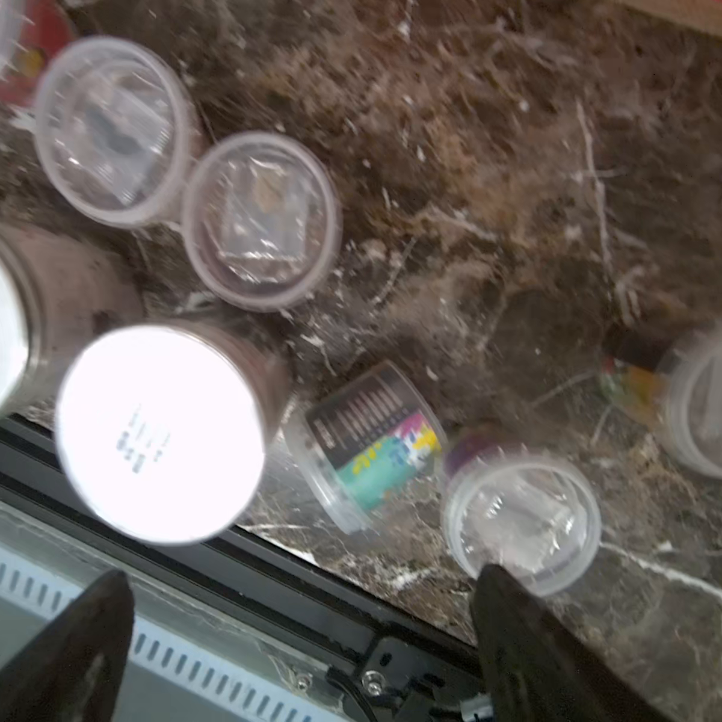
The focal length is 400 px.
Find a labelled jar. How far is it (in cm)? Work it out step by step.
Position in the image: (367, 440)
Opposite edges: (308, 483), (431, 409)
Apparent size = sqrt((431 - 308)^2 + (483 - 409)^2) = 144 px
Real size: about 6.8 cm
Distance = focal length * real size / apparent size = 400 * 6.8 / 144 = 18.9 cm
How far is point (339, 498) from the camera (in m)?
0.189
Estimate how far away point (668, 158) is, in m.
0.213
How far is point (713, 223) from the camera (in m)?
0.217
